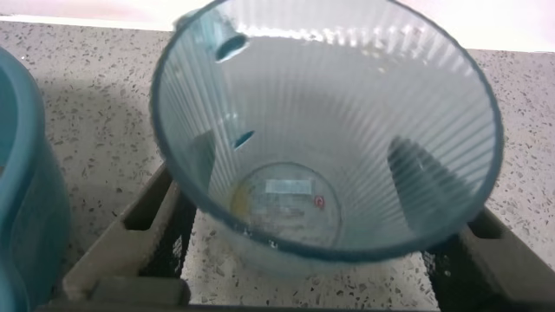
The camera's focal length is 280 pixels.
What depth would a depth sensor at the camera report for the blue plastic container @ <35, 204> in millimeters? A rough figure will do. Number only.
94
